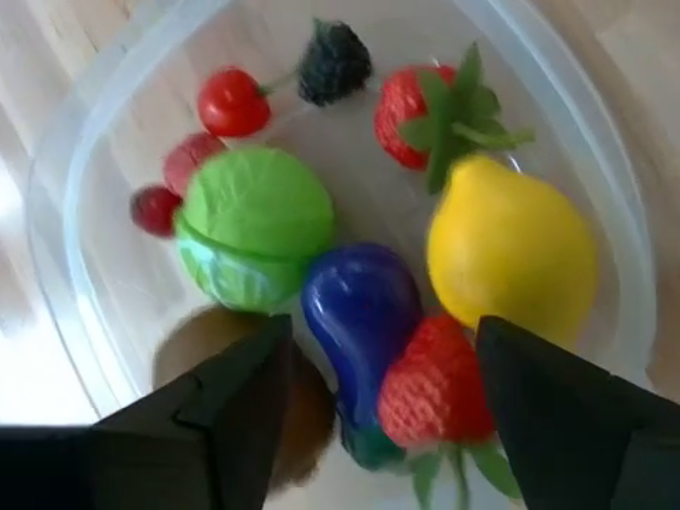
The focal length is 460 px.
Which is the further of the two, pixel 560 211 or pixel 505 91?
pixel 505 91

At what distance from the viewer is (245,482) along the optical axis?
0.238 ft

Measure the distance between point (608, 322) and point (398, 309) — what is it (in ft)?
0.224

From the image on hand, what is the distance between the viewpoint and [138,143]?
0.666ft

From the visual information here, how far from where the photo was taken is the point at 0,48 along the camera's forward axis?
23.0 cm

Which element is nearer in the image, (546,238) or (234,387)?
(234,387)

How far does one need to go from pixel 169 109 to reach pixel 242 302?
0.106 metres

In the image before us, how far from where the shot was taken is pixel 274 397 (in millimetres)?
86

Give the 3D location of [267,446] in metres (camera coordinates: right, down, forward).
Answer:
(-0.013, 0.035, 0.084)

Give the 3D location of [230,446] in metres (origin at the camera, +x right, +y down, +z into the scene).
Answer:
(-0.015, 0.027, 0.064)

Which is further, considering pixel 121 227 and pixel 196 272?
pixel 121 227

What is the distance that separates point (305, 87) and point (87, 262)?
138mm

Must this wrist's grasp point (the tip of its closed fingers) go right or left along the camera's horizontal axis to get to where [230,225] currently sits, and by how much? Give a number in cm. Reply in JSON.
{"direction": "left", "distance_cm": 4.4}

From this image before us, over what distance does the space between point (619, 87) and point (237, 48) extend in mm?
137

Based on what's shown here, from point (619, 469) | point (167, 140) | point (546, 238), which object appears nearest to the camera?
point (619, 469)

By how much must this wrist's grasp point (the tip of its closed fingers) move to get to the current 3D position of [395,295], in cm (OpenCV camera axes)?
(0.3, -0.9, 2.2)

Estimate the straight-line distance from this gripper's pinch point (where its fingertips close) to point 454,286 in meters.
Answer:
0.021

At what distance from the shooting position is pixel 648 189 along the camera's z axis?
0.135 m

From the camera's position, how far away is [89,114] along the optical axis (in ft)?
0.695

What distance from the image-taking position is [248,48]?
0.181m

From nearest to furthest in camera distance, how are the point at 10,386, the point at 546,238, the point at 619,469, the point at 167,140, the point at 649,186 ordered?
the point at 619,469 → the point at 546,238 → the point at 649,186 → the point at 167,140 → the point at 10,386

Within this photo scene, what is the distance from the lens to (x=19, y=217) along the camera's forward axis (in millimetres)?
232

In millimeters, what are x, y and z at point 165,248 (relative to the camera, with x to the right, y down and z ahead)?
(-76, -3, 201)

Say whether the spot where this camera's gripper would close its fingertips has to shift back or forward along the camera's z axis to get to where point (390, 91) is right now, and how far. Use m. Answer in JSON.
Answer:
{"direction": "forward", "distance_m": 0.019}

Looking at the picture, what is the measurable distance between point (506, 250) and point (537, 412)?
4.3 cm

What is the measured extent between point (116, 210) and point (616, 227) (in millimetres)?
199

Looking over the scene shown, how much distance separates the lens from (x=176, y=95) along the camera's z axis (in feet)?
0.638
